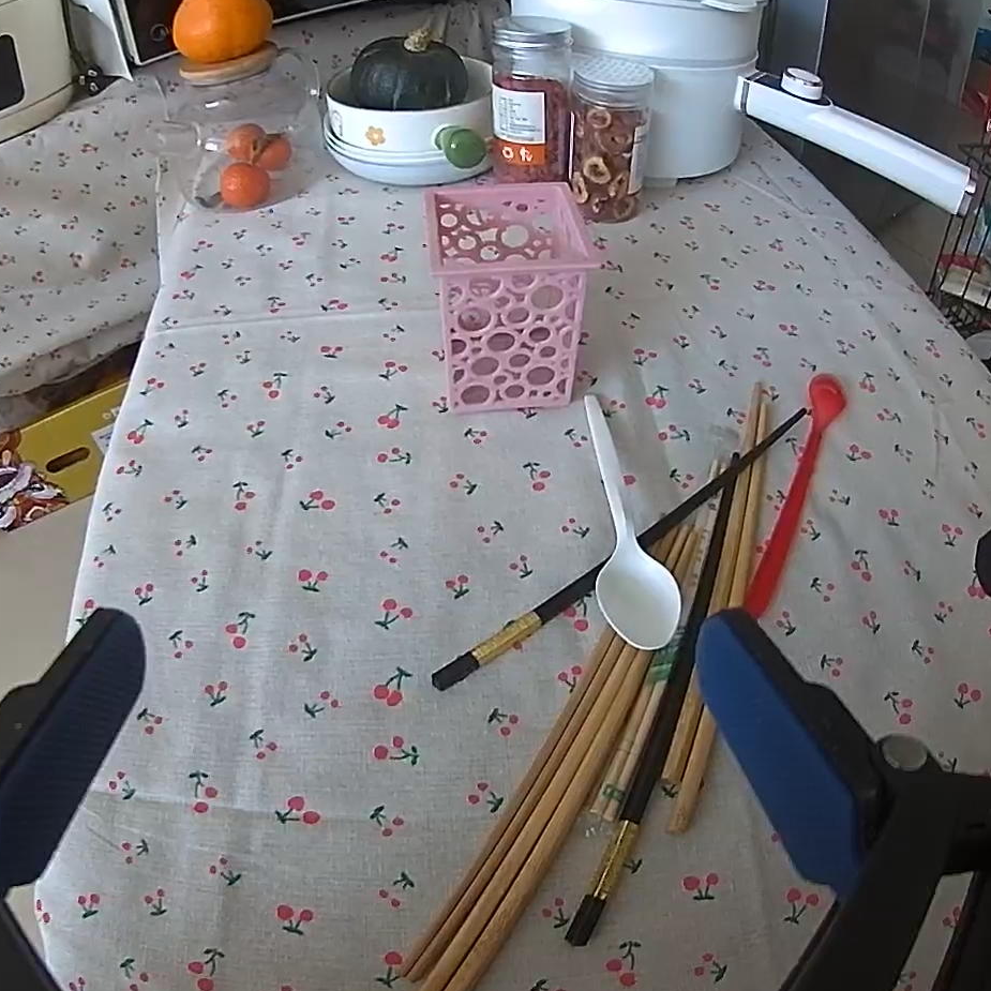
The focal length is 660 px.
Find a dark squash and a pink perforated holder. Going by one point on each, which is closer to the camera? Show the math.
Dark squash: at (414, 71), depth ≈ 47.3 cm
Pink perforated holder: at (497, 336), depth ≈ 31.9 cm
Depths: 31.9 < 47.3
Closer to the camera: pink perforated holder
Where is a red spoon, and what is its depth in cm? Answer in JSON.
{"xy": [824, 390], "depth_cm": 34.0}
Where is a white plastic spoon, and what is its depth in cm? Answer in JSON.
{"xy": [640, 603], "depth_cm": 26.4}
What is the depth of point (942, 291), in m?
0.490
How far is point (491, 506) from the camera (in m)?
0.317
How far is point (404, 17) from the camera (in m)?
0.657
